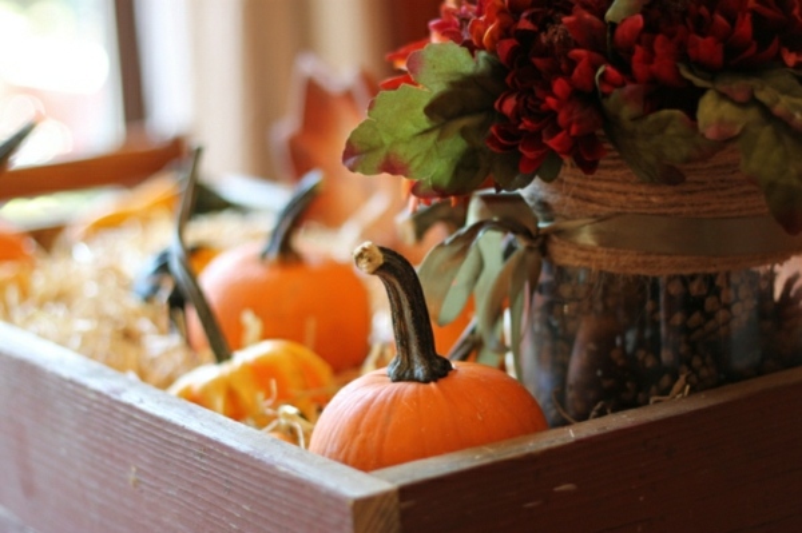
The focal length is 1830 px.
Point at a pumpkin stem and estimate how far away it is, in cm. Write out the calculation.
Pixel: (187, 271)
Opposite edges: (195, 148), (217, 360)
Size in the image = sqrt((217 - 195)**2 + (360 - 148)**2) = 213 px
True size ~ 9.8 cm
Depth = focal length * true size / size in the image = 1830 * 9.8 / 213 = 84.2 cm
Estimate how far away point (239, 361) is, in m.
0.829
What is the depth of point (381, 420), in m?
0.676
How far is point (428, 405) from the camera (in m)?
0.679
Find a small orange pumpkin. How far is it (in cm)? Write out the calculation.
Pixel: (250, 365)
Opposite edges: (181, 199), (309, 418)
Size in the image = sqrt((309 - 181)**2 + (418 - 199)**2) = 254 px
True size ~ 11.4 cm
Depth = focal length * true size / size in the image = 1830 * 11.4 / 254 = 82.1 cm
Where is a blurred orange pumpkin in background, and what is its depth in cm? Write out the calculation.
Pixel: (288, 293)
Opposite edges: (207, 265), (370, 321)
Size in the image = sqrt((370 - 207)**2 + (321 - 265)**2) = 172 px
True size ~ 8.8 cm
Depth = focal length * true size / size in the image = 1830 * 8.8 / 172 = 93.6 cm
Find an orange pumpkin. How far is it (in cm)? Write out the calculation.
Pixel: (419, 390)
Opposite edges: (354, 254), (485, 444)
Size in the image = sqrt((485 - 354)**2 + (444 - 254)**2) = 231 px
True size ~ 8.6 cm
Depth = focal length * true size / size in the image = 1830 * 8.6 / 231 = 68.1 cm
